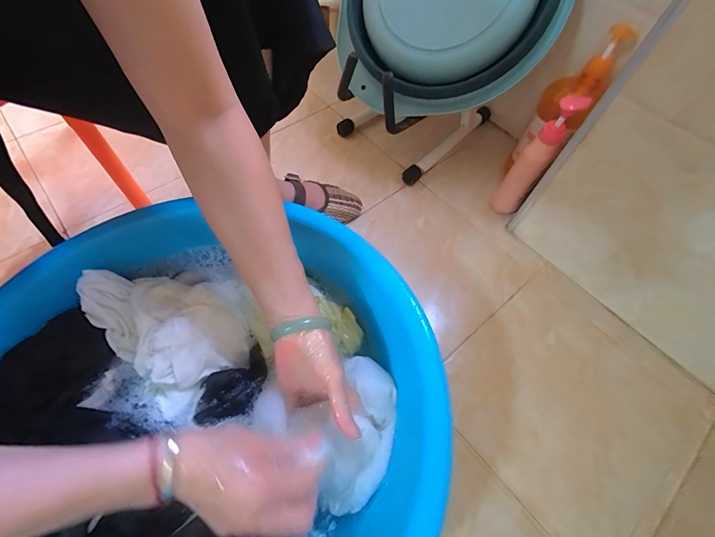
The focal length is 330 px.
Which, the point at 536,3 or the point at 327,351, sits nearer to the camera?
the point at 327,351

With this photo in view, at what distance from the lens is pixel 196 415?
37.8cm

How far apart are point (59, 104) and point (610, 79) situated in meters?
0.75

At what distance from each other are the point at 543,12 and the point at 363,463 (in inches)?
26.45

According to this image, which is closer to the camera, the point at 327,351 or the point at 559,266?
the point at 327,351

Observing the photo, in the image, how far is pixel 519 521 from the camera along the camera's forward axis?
415mm

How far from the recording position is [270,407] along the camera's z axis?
1.273 ft

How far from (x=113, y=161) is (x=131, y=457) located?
47.5 centimetres

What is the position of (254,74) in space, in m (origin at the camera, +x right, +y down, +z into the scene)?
(-0.102, -0.192, 0.332)

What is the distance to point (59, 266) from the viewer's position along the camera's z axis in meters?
0.40

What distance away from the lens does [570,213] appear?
0.53 m

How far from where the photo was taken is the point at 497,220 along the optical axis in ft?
2.13

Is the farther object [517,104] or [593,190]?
[517,104]

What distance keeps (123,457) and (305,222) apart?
0.944 feet

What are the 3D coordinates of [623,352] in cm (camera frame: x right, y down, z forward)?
(42.7, 13.4, 53.5)

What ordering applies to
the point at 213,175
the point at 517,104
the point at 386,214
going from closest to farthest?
the point at 213,175 < the point at 386,214 < the point at 517,104

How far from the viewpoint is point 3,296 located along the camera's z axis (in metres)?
0.37

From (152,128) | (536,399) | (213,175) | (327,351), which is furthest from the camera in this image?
(536,399)

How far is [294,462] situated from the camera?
0.977ft

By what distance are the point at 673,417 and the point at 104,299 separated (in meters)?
0.79

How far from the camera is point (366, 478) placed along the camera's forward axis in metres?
0.36

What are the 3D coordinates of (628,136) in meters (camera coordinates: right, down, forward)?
(0.341, -0.166, 0.421)

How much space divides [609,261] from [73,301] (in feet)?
2.42
